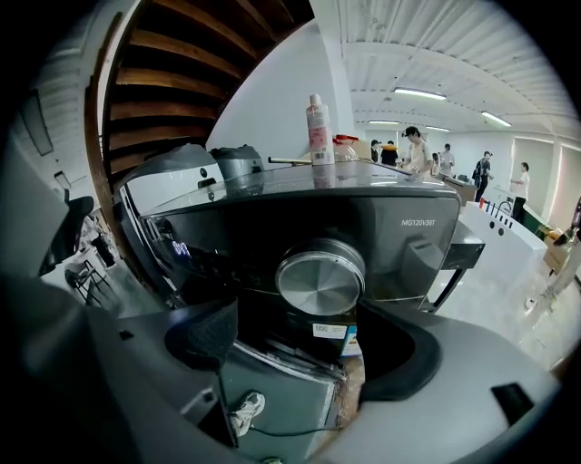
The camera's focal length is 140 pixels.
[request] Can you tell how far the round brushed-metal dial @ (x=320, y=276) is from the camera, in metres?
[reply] 0.085 metres
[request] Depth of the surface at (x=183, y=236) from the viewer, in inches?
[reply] 5.2 inches
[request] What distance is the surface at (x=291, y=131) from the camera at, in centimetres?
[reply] 125.7 centimetres
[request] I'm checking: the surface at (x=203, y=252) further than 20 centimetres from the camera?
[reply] no
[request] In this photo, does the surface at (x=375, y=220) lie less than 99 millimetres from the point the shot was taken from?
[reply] yes
